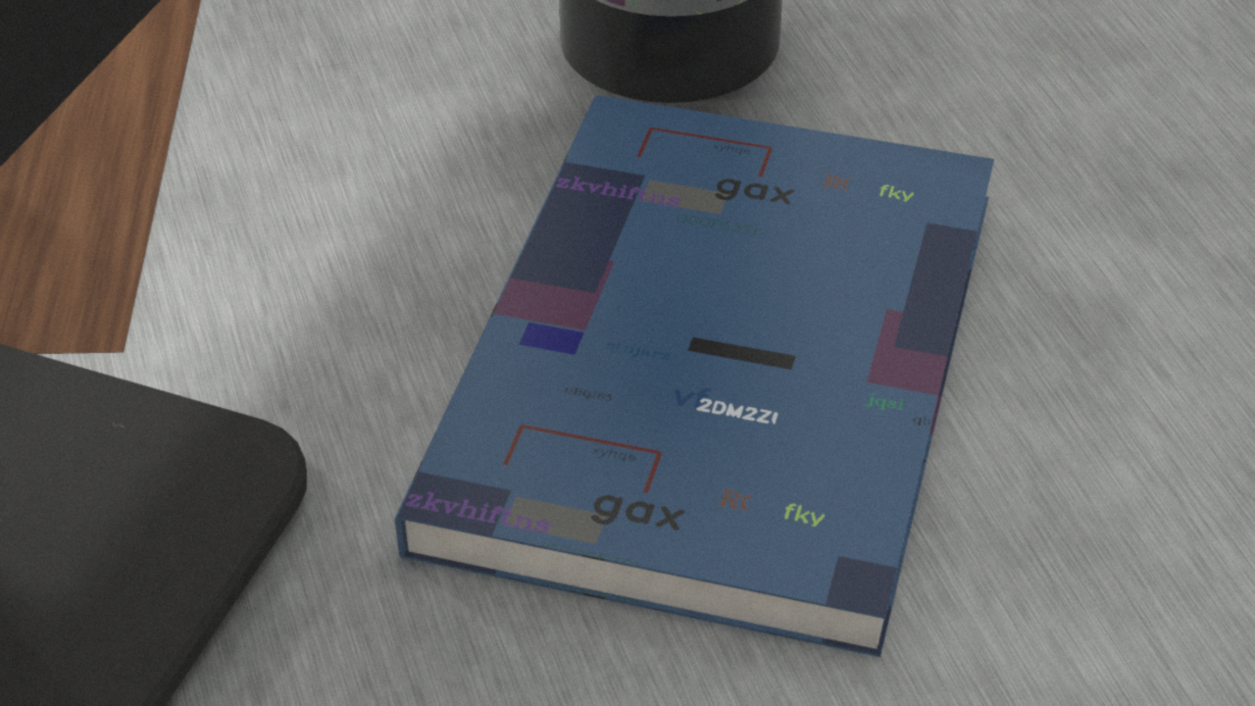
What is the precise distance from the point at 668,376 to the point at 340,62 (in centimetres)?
23.5

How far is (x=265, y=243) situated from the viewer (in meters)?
0.75

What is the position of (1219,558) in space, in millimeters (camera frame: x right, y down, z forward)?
(180, 63, 644)

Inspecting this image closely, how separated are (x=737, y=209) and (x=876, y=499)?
14.2 cm

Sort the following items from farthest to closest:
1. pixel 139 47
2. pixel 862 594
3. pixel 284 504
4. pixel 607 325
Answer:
pixel 139 47, pixel 607 325, pixel 284 504, pixel 862 594

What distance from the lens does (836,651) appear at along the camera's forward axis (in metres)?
0.62

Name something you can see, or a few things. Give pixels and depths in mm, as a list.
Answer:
- book (711, 375): 677 mm

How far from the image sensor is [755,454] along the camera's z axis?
0.65 m

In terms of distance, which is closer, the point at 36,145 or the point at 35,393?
the point at 35,393

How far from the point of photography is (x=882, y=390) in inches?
26.44

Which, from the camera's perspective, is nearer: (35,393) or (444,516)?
(444,516)

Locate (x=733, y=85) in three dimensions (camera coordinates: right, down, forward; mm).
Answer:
(41, -103, 816)

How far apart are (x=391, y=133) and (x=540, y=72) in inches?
2.66

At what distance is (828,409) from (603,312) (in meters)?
0.08

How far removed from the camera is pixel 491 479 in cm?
64.4

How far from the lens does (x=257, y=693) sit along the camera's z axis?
0.61m

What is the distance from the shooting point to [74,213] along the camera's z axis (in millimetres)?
766

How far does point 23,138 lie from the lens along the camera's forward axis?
0.61m
